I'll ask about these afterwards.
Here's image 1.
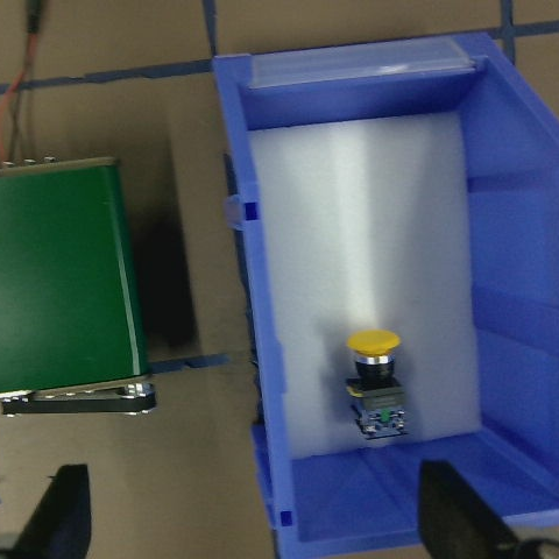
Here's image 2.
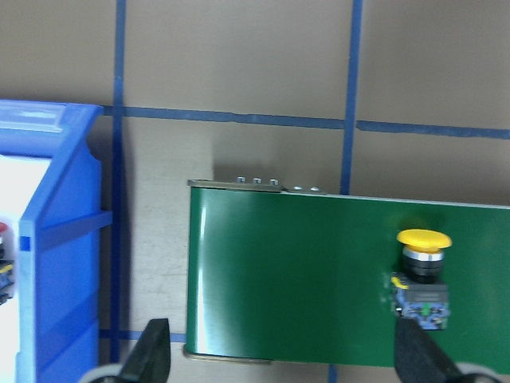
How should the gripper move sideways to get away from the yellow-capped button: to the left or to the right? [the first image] Left
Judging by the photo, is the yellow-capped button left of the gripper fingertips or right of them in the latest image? Right
